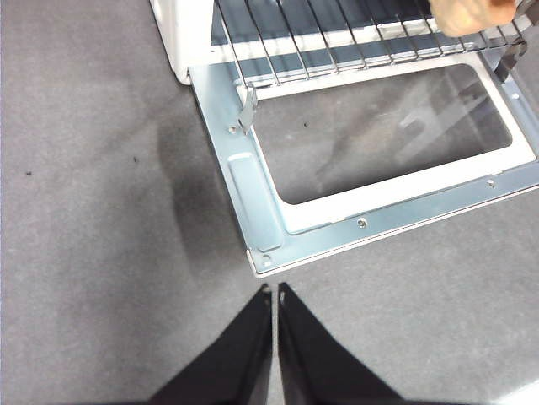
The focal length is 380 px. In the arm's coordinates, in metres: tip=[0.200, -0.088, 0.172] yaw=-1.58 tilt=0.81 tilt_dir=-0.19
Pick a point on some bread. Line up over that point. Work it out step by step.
Bread: pixel (467, 13)
Where the gripper would land: (235, 332)
Gap right in the image ≈ 0.146 m
Gap up in the image ≈ 0.206 m
Image right, in the arm's axes = (cos(yaw), sin(yaw)) = (cos(-1.58), sin(-1.58)) = (-0.009, -1.000)
Image up, in the arm's axes = (-sin(yaw), cos(yaw)) = (1.000, -0.009)
Move = gap right × image right + gap up × image up = 0.146 × (-0.009, -1.000) + 0.206 × (1.000, -0.009) = (0.205, -0.148) m
New position = tip + move = (0.200, -0.088) + (0.205, -0.148) = (0.405, -0.236) m
Length of the move = √(0.205² + (-0.148)²) = 0.253 m
Lined up to begin with (within 0.02 m)? 0.253 ≥ 0.02, so no
